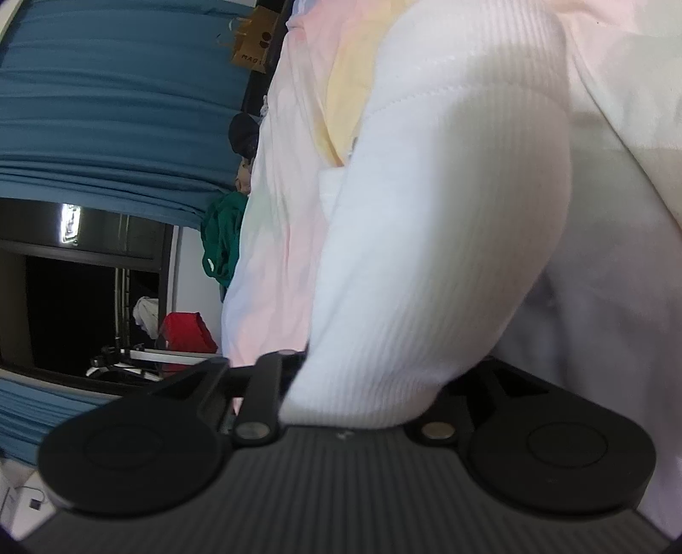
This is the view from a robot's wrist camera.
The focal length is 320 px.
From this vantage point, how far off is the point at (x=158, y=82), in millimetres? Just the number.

1223

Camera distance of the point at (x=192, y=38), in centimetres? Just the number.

122.1

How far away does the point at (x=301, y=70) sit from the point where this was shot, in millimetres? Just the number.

403

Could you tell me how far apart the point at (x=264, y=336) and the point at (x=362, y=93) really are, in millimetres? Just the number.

312

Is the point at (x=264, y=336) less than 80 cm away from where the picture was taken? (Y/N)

Y.

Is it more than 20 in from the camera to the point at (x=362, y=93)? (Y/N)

N.

